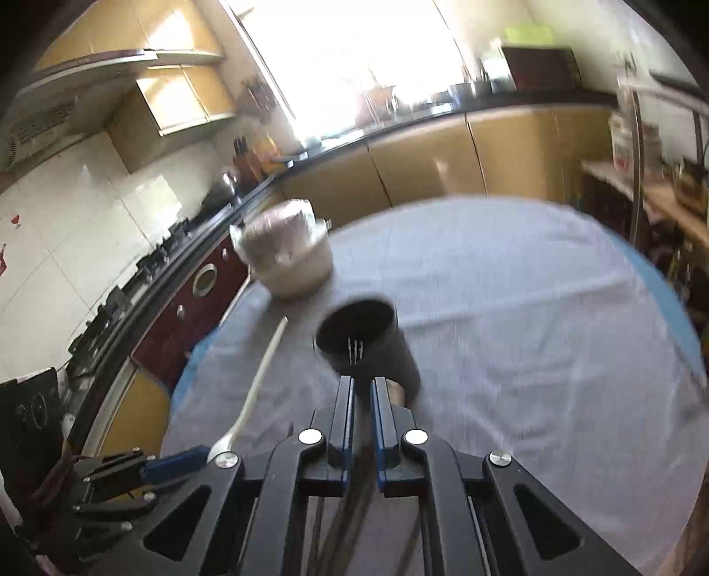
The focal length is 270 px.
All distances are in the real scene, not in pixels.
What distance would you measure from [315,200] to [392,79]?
3.105ft

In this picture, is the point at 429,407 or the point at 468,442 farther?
the point at 429,407

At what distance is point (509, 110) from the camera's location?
0.739 m

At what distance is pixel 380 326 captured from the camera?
10.45 inches

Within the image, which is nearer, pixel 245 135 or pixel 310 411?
pixel 310 411

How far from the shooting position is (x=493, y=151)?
0.873 metres

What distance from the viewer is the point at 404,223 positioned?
1.890 ft

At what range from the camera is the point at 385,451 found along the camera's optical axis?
0.073 m

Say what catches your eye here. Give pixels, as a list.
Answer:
- black cup [368, 350]

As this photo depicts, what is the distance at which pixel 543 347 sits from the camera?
9.68 inches

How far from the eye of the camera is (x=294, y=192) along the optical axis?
1107 millimetres

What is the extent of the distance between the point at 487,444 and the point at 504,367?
86 mm

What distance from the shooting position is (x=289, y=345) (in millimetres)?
426

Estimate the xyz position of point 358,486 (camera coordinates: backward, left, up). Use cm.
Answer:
(-22.5, 0.0, -16.8)

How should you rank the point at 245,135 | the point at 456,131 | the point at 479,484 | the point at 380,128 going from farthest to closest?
the point at 245,135 → the point at 380,128 → the point at 456,131 → the point at 479,484

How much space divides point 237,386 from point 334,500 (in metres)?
0.261

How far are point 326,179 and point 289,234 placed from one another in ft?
2.447

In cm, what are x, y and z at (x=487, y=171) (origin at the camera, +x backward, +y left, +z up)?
(-94.0, -53.8, 59.0)
